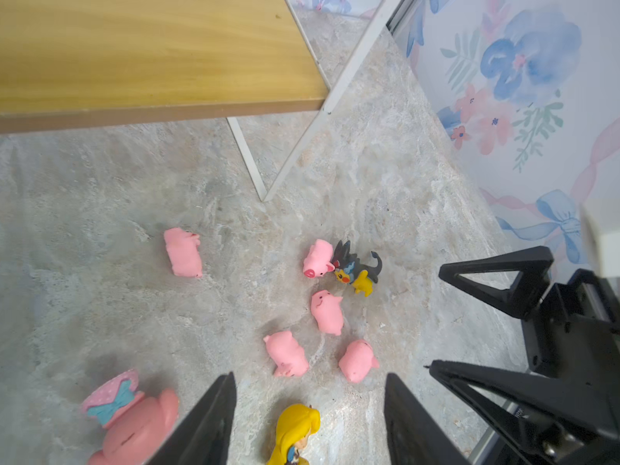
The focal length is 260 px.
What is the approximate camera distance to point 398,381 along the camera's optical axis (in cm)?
8.7

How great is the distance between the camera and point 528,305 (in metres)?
0.229

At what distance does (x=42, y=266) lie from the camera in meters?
0.215

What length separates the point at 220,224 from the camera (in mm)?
291

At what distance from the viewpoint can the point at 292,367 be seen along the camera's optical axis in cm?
24.6

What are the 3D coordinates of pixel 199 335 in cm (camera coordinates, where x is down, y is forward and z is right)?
(9.2, 24.7, -10.6)

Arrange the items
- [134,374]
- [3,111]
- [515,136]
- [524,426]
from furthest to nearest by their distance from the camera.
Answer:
[515,136]
[134,374]
[524,426]
[3,111]

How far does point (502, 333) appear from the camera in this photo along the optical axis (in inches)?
17.00

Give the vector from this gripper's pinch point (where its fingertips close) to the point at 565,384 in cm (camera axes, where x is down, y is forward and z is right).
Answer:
(2.5, 4.5, 13.9)

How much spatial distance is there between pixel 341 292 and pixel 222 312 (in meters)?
0.144

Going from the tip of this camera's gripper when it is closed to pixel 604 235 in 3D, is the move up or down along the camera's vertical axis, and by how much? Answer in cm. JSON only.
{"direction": "up", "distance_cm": 5.1}

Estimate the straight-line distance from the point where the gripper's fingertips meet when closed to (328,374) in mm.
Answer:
215

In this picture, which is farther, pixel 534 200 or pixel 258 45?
pixel 534 200

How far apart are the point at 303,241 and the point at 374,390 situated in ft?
0.605

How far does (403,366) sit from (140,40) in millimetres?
383

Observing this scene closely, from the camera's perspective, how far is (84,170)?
0.252m

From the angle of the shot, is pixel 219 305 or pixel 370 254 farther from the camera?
pixel 370 254

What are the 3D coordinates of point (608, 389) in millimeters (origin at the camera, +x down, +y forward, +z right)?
(76, 135, 156)

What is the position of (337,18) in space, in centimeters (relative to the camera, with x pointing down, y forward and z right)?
(-40.7, 53.3, 5.5)

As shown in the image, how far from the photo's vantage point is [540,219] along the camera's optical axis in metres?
0.544

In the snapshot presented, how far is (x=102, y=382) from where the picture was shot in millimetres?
207

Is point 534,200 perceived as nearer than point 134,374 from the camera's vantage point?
No

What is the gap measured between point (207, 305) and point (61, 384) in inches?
4.54

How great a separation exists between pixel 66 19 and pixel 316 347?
0.301 m

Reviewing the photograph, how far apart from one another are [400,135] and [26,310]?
0.539m

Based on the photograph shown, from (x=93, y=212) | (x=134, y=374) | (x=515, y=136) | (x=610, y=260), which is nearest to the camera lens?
(x=610, y=260)

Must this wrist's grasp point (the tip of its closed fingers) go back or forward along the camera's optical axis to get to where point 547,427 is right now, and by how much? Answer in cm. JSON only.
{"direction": "forward", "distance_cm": 5.5}
